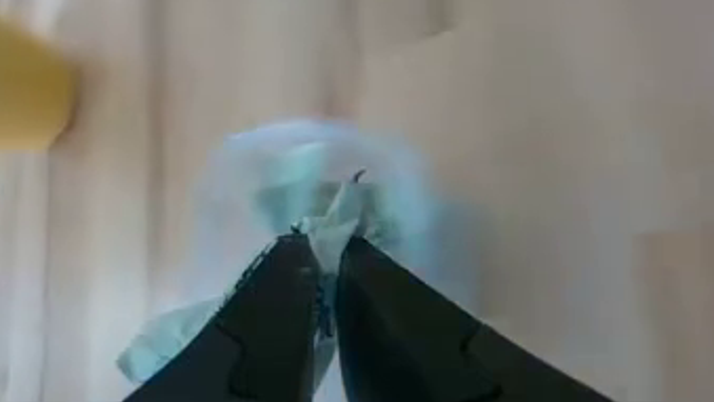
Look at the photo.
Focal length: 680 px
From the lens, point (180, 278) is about 31 centimetres away.
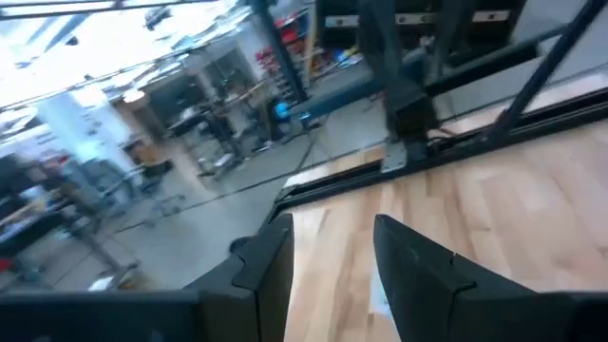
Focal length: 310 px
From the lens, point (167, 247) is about 335 centimetres away.
